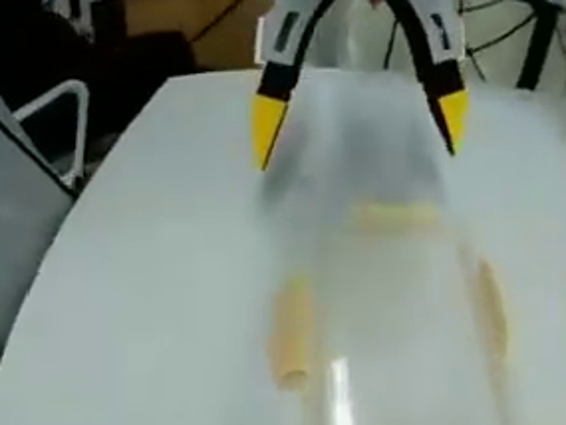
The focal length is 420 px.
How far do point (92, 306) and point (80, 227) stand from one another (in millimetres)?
90

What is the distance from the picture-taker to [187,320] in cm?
23.8

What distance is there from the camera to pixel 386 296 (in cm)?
23.7

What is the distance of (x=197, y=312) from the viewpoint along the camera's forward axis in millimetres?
241

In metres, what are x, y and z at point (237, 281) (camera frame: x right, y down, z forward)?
(-0.029, 0.041, 0.257)

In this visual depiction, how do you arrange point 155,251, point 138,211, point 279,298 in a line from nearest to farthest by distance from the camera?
point 279,298, point 155,251, point 138,211

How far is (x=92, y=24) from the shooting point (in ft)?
5.83

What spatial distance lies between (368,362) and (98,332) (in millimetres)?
165

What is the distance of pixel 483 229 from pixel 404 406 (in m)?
0.15

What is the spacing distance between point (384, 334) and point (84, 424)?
6.97 inches

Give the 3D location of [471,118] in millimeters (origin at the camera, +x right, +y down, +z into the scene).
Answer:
(193, -109, 412)

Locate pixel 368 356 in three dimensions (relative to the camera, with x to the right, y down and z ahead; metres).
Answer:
(0.044, 0.075, 0.208)

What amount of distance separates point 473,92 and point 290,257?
348 millimetres

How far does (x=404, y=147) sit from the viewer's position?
362 millimetres

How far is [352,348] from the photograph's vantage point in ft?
0.70

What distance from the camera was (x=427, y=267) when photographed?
0.828ft

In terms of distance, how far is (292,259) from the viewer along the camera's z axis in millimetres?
267

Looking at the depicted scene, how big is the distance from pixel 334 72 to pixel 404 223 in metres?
0.29

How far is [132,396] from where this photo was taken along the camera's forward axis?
203 mm

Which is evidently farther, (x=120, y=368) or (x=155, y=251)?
(x=155, y=251)

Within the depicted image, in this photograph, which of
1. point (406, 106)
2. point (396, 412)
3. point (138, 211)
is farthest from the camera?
point (406, 106)

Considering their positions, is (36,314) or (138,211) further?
(138,211)

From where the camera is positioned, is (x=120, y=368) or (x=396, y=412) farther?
(x=120, y=368)
